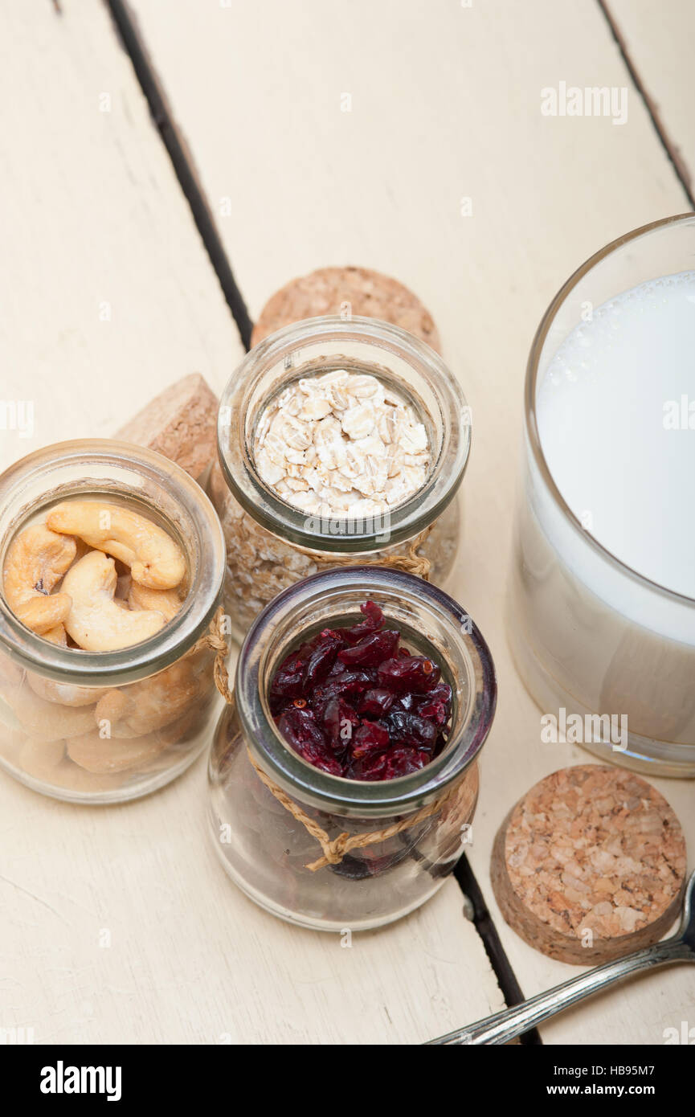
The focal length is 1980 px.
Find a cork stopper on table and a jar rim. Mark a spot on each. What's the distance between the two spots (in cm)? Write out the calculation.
Cork stopper on table: pixel (589, 865), depth ≈ 39.9 cm
Jar rim: pixel (335, 784), depth ≈ 34.7 cm
Difference across the image ≈ 5.5 cm
Depth difference = 39.9 - 34.7 = 5.2 cm
Distance = √(difference across the image² + depth difference²) = √(5.5² + 5.2²) = 7.6 cm
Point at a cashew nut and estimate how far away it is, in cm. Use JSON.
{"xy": [123, 540], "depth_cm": 38.0}
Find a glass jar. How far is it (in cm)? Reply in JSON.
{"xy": [333, 798], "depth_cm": 34.7}
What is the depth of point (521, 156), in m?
0.455
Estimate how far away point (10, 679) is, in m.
0.380
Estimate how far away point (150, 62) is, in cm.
45.3
